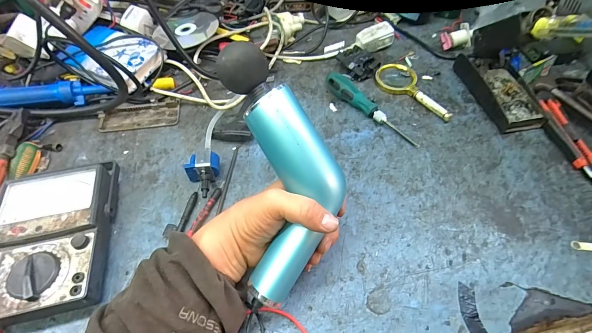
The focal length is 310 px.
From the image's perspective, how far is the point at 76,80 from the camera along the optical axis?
1.589 feet

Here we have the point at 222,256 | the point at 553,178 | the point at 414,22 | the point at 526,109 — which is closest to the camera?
the point at 222,256

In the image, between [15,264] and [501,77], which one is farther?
[501,77]

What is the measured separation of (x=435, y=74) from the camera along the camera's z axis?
55.2 centimetres

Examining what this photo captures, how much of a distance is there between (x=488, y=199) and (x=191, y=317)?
1.251 feet

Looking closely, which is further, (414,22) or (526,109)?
(414,22)

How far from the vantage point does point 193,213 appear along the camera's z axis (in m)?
0.400

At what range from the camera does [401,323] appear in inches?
12.71

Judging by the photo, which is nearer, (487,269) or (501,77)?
(487,269)

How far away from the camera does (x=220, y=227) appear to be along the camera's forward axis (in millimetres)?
301

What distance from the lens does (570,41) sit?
0.570 meters

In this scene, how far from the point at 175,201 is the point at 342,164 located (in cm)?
23.4

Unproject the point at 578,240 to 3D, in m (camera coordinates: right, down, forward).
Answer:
(0.341, 0.090, 0.372)

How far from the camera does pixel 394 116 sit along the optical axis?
19.48 inches

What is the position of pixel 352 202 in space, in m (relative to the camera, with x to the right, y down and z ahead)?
(0.074, 0.048, 0.404)

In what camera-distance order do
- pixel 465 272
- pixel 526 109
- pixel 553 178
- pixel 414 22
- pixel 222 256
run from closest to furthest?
pixel 222 256, pixel 465 272, pixel 553 178, pixel 526 109, pixel 414 22

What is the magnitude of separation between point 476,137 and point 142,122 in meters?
0.520

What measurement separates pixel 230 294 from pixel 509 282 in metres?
0.306

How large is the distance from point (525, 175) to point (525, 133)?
0.269 feet

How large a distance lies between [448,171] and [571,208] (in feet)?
0.509

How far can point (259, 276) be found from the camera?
0.298 metres

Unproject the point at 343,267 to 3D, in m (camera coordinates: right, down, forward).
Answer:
(0.055, 0.117, 0.358)

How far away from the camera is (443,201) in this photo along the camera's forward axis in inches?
15.92
